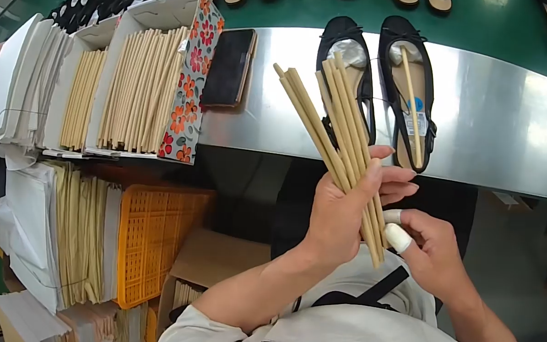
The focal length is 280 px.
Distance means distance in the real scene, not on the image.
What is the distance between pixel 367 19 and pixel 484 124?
4.118ft

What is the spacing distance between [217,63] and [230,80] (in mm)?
62

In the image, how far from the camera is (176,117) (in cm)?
42.0

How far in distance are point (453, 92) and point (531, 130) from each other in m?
0.510

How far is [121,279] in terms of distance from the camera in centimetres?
74.6

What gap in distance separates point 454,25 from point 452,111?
39.41 inches

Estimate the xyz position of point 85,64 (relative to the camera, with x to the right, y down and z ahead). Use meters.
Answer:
(-0.491, -0.276, 0.576)

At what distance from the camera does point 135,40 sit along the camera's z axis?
0.490m

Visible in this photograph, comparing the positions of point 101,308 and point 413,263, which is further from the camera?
point 101,308

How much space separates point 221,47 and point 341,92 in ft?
1.078

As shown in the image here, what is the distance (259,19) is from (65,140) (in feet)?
1.804

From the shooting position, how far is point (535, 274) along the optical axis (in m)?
0.806

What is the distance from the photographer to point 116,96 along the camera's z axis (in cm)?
48.4

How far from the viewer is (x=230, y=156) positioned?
1262 millimetres

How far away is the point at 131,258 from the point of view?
793mm

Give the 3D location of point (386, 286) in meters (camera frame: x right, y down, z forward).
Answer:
(0.181, 0.189, 0.405)

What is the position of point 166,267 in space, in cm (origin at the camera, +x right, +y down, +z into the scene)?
(-41.2, 36.7, 98.3)

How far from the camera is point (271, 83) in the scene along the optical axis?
1.527 metres

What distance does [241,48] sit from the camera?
19.17 inches
